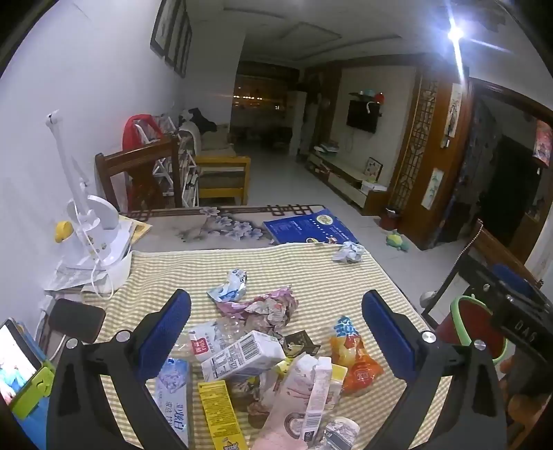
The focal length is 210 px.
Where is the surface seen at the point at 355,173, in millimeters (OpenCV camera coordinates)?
(1170, -880, 2930)

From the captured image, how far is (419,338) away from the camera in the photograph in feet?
0.204

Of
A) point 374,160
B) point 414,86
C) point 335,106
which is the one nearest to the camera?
point 414,86

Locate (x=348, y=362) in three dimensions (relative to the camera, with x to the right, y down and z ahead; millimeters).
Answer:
(112, 200, 272)

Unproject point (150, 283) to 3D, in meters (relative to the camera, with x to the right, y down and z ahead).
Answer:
(-0.269, 0.107, 0.388)

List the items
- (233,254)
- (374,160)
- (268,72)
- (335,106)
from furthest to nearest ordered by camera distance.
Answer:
(268,72) > (335,106) > (374,160) > (233,254)

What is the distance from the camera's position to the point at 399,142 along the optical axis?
7.472 feet

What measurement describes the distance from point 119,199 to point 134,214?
0.234 meters

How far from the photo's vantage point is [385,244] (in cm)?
213.0

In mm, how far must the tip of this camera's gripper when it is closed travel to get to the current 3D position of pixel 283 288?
269

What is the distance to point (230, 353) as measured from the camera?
23.8 centimetres

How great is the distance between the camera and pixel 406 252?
205.2 centimetres

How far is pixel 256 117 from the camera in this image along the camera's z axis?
486.4 cm

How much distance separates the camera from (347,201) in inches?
115.49

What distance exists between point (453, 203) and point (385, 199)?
961 millimetres

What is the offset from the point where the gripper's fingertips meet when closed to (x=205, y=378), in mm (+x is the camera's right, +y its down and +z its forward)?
(-98, 167, 103)

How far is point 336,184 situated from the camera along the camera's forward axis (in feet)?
10.352

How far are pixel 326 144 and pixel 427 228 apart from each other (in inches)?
101.96

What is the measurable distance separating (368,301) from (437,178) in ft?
8.347

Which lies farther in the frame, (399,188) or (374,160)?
(374,160)

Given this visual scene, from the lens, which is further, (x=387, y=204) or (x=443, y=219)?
(x=387, y=204)

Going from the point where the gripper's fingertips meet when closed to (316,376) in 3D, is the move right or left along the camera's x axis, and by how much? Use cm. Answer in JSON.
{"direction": "right", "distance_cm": 4.9}

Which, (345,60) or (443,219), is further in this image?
(345,60)

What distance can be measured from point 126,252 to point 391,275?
75.95 inches

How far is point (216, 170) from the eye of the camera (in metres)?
2.000

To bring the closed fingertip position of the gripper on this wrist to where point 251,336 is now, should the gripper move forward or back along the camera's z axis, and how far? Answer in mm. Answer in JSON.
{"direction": "forward", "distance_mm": 109}

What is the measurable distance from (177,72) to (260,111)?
3421mm
